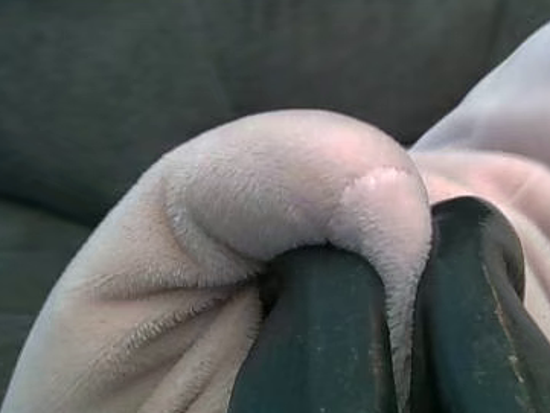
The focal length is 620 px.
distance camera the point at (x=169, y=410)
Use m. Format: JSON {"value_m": 0.095}
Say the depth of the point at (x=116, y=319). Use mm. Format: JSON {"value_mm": 92}
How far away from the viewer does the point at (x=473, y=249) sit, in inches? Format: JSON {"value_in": 3.0}
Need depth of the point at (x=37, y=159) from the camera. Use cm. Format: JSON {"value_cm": 49.7}
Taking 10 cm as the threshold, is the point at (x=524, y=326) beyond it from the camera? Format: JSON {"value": false}
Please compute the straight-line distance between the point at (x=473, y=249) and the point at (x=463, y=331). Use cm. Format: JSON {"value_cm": 1.6}
